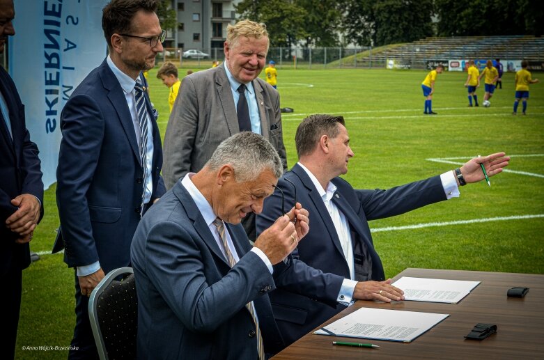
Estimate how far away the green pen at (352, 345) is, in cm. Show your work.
Edges: (332, 343), (379, 346)
Physical size across the line of sight ≈ 20.1 cm
Size in pixels = √((379 − 332)² + (346 − 343)²) = 47 px
Focal length ≈ 750 px
Depth = focal length × physical size / size in pixels = 750 × 20.1 / 47 = 320.7 cm
